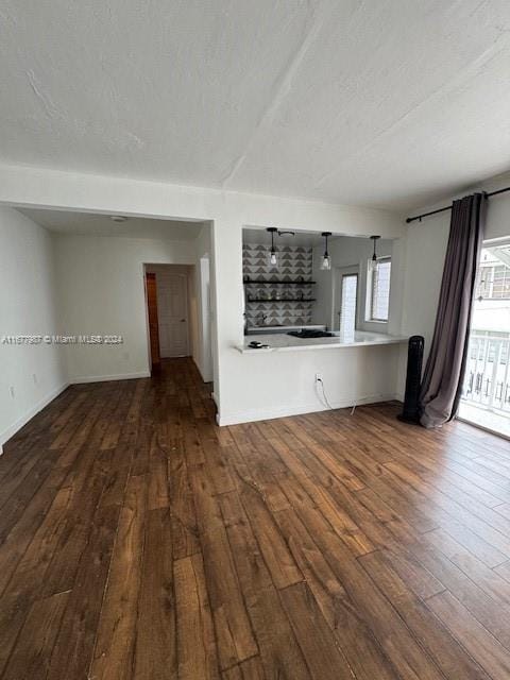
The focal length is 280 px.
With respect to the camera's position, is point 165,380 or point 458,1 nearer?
point 458,1

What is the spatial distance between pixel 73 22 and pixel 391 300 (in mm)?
3891

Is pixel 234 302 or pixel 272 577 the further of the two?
pixel 234 302

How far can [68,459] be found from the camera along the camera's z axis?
2539 mm

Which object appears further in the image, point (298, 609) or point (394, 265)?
point (394, 265)

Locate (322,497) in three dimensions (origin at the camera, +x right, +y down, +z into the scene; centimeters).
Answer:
(48, 112, 202)

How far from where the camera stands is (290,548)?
1598 mm

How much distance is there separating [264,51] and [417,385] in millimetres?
3252

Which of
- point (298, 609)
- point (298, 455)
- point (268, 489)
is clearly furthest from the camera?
point (298, 455)

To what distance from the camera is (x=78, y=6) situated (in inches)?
40.8

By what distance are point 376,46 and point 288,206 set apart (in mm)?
1920

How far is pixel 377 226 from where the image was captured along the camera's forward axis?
3506 mm

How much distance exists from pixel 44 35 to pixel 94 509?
251 cm

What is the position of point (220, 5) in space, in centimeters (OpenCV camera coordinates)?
(-13, -122, 104)

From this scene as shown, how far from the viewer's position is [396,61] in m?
1.29

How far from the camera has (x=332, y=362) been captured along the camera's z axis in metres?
3.61

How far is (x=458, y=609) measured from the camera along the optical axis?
50.4 inches

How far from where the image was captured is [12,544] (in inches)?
64.4

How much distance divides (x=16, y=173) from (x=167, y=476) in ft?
8.93

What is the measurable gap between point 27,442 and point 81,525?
1.60m

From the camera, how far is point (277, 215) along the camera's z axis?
3084mm

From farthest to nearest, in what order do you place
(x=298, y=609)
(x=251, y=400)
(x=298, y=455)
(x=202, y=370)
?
1. (x=202, y=370)
2. (x=251, y=400)
3. (x=298, y=455)
4. (x=298, y=609)

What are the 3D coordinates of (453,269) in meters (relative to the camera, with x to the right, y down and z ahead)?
(2.07, -0.74, 2.97)
